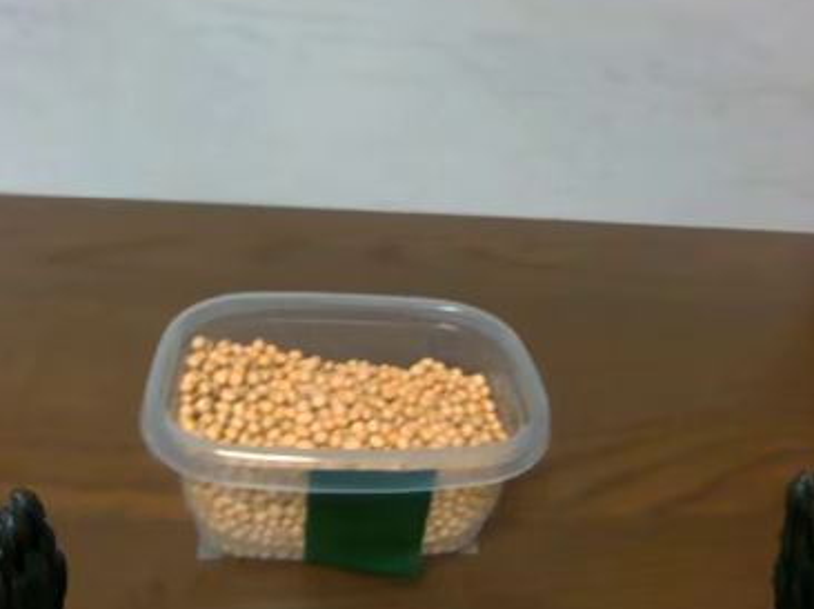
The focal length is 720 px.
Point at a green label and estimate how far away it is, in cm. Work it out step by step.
Position in the image: (361, 523)
Edge pixels: (307, 517), (424, 524)
Size in the image = √((424 - 307)² + (524 - 517)²) = 117 px
Actual size ≈ 4.6 cm
Distance = focal length × actual size / size in the image = 720 × 4.6 / 117 = 28.3 cm
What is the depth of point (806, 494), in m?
0.088
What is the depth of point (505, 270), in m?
0.560
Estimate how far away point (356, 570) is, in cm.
29.9
